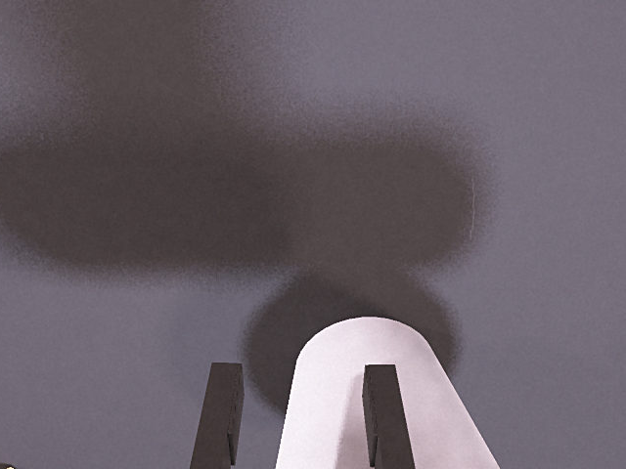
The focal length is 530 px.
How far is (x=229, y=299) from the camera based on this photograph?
0.180 meters

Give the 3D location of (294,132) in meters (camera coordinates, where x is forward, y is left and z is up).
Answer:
(0.152, 0.005, 0.029)

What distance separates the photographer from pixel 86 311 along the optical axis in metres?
0.180

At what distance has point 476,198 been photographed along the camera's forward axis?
164 mm

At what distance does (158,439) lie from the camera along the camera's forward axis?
21.2 cm

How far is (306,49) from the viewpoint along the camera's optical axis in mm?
141

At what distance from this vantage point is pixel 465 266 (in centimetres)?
17.6

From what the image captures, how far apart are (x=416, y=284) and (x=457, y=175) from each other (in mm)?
40

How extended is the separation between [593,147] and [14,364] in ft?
0.678

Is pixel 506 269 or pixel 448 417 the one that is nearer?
pixel 448 417

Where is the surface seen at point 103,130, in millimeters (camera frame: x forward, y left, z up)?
(150, 60, 30)

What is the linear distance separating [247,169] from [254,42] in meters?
0.036

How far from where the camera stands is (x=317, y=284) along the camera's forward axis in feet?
0.583

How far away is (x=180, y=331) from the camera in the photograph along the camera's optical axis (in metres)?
0.186

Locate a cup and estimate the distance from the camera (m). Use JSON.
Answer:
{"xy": [337, 402], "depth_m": 0.147}

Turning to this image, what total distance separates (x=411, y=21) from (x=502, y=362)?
0.126m
